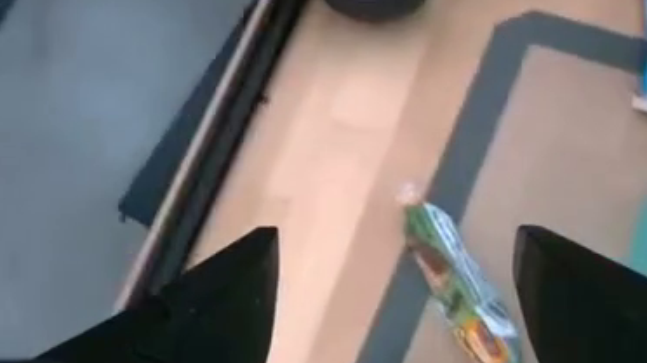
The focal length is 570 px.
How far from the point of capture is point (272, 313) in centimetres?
9.9

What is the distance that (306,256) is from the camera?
1.243ft

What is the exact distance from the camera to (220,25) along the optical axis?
1.538m

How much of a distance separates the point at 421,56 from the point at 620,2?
143 mm

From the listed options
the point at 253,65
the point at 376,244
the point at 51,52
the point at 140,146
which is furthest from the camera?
the point at 51,52

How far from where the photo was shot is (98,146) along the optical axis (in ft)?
4.947

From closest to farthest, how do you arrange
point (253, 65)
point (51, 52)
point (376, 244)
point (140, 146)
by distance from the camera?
point (376, 244) < point (253, 65) < point (140, 146) < point (51, 52)

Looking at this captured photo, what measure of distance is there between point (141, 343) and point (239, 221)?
0.334 meters

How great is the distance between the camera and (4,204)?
1518 mm

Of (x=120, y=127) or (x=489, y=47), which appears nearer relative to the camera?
(x=489, y=47)

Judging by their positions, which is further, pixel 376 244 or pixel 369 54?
pixel 369 54

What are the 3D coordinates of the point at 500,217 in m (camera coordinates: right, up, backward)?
(0.113, -0.023, -0.361)

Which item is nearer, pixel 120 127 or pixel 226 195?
pixel 226 195

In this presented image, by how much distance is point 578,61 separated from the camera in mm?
379

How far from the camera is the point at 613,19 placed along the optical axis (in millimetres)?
382

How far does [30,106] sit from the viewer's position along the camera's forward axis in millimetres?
1598

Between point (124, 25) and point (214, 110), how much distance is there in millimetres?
1363

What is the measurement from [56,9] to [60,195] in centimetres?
60.2

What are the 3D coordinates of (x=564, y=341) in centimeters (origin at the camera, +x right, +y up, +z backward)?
(3.7, -2.4, -8.6)

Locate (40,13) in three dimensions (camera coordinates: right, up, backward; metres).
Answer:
(-0.861, 0.514, -1.695)

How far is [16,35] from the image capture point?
168.7 centimetres

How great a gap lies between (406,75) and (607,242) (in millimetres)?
172

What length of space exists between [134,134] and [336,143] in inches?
47.71
